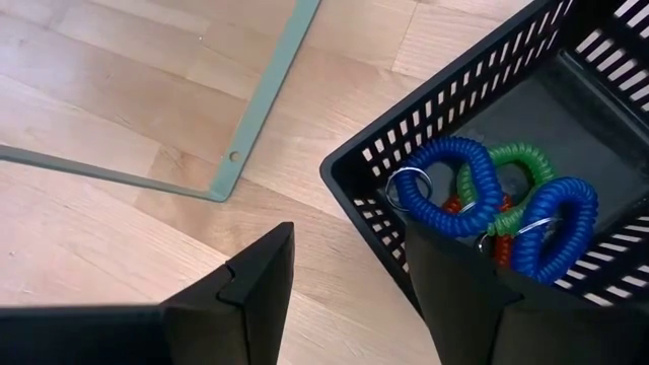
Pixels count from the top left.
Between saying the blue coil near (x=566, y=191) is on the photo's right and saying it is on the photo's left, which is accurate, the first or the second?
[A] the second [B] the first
B
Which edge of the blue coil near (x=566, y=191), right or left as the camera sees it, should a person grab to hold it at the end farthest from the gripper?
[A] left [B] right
B
